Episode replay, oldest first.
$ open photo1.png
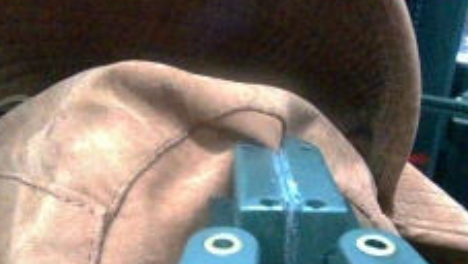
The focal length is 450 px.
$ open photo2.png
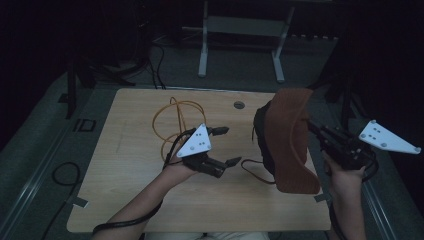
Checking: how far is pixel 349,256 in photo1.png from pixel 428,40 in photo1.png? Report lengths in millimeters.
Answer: It's about 1933 mm.
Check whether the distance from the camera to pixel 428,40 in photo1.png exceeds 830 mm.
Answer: yes
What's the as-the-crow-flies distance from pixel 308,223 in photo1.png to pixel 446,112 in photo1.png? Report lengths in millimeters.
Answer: I'd say 1178 mm.
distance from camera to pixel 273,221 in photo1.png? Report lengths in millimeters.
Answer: 81 mm from the camera.
